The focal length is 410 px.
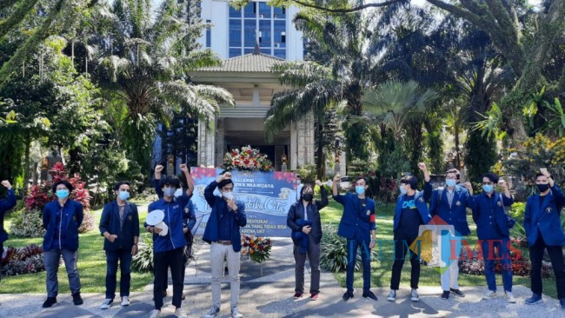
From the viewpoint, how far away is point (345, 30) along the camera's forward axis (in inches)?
724

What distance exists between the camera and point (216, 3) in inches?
2489

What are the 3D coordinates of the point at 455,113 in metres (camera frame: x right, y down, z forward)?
(11.06, -2.92, 26.25)

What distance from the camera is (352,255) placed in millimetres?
5664

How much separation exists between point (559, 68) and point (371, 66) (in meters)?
7.13

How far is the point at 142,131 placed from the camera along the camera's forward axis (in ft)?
63.7

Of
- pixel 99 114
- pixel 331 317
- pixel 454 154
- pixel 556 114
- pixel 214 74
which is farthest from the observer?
pixel 454 154

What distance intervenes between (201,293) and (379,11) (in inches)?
641

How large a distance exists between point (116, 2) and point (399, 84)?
42.8 ft

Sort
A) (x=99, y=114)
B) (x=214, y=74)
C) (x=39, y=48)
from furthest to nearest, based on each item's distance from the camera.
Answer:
1. (x=214, y=74)
2. (x=99, y=114)
3. (x=39, y=48)

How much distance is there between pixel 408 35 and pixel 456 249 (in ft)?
48.2

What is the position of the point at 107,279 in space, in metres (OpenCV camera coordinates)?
(-2.34, 1.61, 5.48)

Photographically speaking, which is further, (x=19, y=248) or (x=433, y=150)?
(x=433, y=150)

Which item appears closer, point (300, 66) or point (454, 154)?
point (300, 66)

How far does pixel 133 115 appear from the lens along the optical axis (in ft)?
63.9

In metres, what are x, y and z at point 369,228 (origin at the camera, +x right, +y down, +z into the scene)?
(1.25, 0.99, 5.85)

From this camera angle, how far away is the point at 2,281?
22.3 feet

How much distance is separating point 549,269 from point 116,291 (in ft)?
24.1

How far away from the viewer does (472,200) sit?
19.9 ft

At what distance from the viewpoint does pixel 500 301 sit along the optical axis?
19.0 ft

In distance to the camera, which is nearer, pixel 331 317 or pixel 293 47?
pixel 331 317

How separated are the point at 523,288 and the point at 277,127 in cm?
1534

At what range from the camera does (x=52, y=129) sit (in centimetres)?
1491
